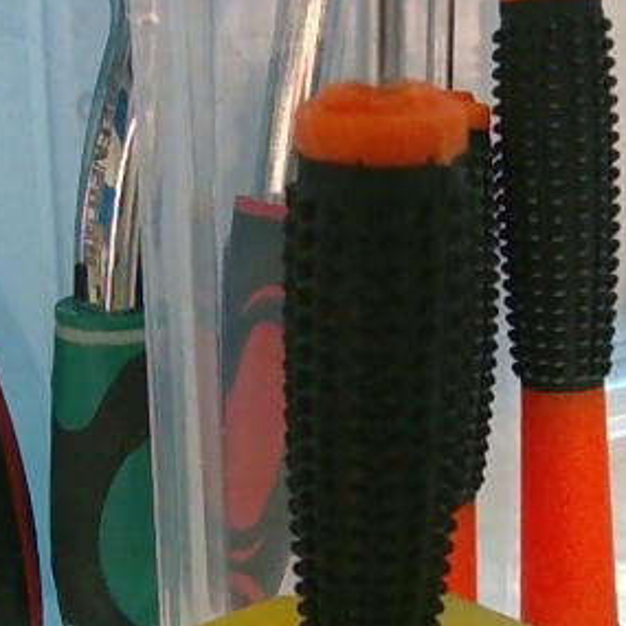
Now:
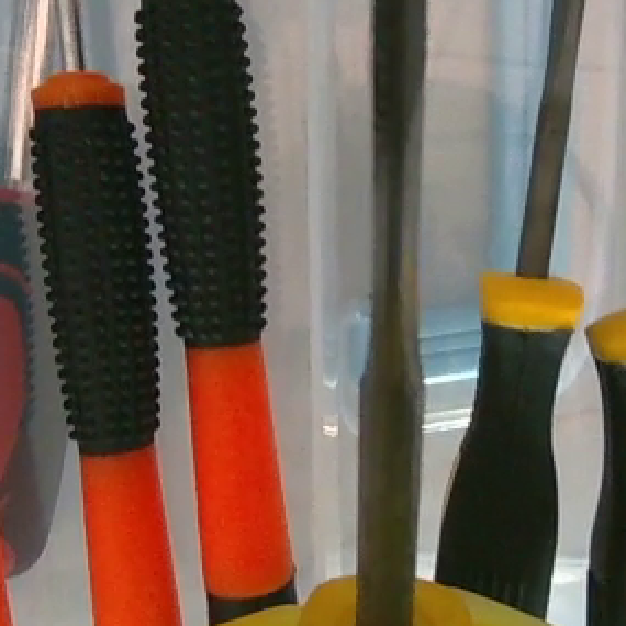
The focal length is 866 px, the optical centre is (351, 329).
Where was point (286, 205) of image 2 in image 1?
hidden
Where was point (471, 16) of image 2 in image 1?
out of view
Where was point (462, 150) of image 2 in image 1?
hidden
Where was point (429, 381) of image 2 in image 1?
hidden
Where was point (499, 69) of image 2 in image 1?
out of view
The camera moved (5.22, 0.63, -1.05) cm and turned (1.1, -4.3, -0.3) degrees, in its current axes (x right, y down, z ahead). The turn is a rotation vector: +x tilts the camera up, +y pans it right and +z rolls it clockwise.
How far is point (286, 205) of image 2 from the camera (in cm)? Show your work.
Match in image 1: hidden, so can't triangulate
Depth by eye ≈ 21.8 cm
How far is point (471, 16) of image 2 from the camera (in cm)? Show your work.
Match in image 1: out of view, so can't triangulate
Depth by eye ≈ 20.7 cm
